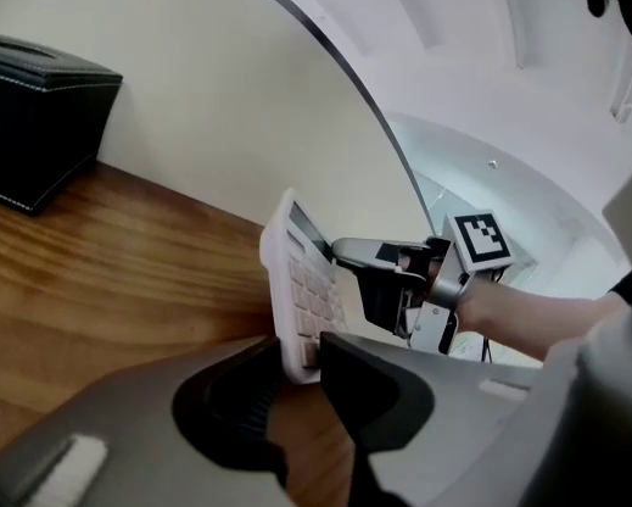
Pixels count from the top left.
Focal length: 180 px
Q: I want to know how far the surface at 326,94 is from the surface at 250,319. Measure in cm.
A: The distance is about 27.5 cm.
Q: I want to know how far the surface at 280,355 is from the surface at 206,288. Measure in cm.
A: The distance is about 8.3 cm.
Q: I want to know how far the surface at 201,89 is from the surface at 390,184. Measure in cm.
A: The distance is about 36.2 cm.
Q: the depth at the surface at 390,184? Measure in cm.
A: I'd say 36.2 cm.
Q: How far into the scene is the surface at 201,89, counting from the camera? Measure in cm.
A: Its depth is about 13.0 cm.
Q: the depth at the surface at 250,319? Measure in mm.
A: Close to 144 mm.
